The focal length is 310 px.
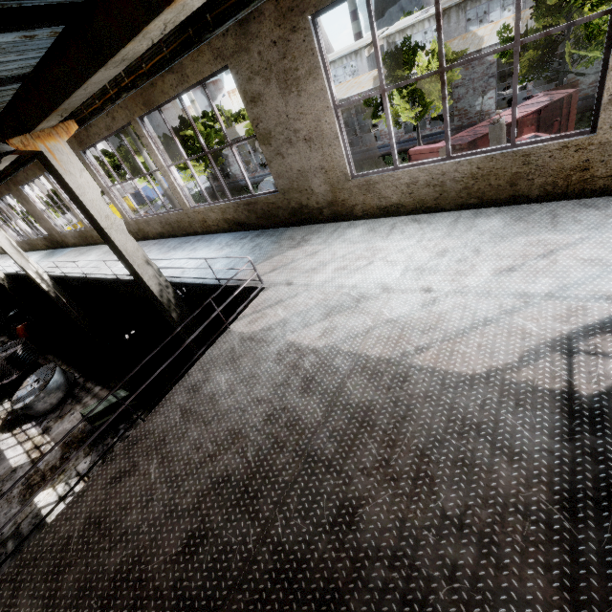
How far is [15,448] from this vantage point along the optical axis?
38.0 ft

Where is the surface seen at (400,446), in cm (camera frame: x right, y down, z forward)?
(86, 128, 279)

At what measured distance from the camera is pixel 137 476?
354 centimetres

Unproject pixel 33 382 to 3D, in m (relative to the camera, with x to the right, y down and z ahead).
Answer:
(-11.56, 3.23, 13.00)

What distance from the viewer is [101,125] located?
9.14 m

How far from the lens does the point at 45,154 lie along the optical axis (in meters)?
5.70

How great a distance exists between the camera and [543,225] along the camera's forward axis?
4.53m

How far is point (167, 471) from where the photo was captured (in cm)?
344

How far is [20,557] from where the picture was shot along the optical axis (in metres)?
3.25

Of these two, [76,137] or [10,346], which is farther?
[10,346]

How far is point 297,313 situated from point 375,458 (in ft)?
8.60

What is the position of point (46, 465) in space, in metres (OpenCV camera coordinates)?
(-8.72, 5.35, 10.27)

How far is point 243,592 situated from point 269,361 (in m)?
2.39

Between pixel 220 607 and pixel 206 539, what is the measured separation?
52 centimetres

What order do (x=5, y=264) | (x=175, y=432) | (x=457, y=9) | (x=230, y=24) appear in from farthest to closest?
(x=457, y=9), (x=5, y=264), (x=230, y=24), (x=175, y=432)

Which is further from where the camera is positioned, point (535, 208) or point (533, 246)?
point (535, 208)

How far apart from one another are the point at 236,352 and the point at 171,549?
244 centimetres

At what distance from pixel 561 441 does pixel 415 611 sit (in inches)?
64.6

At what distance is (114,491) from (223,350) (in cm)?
215

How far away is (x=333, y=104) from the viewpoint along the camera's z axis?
563cm

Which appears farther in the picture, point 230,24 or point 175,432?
point 230,24

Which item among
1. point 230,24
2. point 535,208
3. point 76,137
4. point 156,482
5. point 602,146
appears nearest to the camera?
point 156,482

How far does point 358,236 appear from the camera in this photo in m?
6.30
